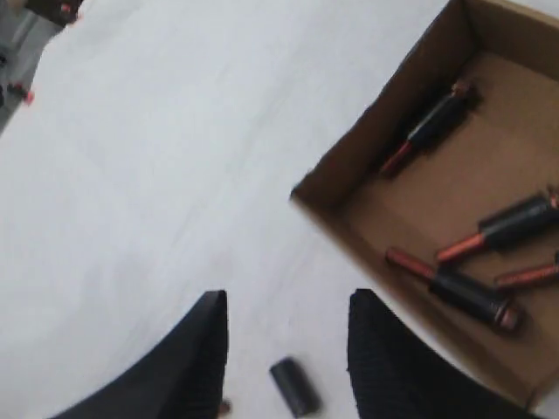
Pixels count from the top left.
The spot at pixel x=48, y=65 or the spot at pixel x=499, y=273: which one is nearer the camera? The spot at pixel x=499, y=273.
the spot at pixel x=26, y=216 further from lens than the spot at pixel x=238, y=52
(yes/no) Yes.
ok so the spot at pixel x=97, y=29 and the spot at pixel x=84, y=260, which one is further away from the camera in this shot The spot at pixel x=97, y=29.
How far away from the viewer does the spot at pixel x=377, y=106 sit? 226 mm.
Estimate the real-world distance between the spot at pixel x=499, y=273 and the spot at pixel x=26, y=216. 491 mm.
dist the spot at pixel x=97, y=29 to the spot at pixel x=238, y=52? 249 mm.
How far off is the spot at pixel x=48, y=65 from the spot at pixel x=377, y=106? 508 mm.
